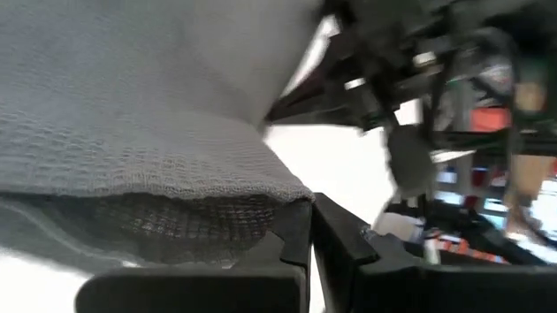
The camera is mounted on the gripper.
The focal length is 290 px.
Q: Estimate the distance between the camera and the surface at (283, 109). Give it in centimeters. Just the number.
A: 23.3
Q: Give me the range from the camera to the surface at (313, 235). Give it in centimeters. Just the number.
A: 8.8
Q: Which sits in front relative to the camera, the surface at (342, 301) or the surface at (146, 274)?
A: surface at (146, 274)
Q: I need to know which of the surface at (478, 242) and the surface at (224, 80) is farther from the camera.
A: surface at (478, 242)
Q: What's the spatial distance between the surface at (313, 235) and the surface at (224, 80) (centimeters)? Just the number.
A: 15.2
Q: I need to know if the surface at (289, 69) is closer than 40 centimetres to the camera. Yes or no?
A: Yes
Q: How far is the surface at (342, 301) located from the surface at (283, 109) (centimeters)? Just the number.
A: 18.3
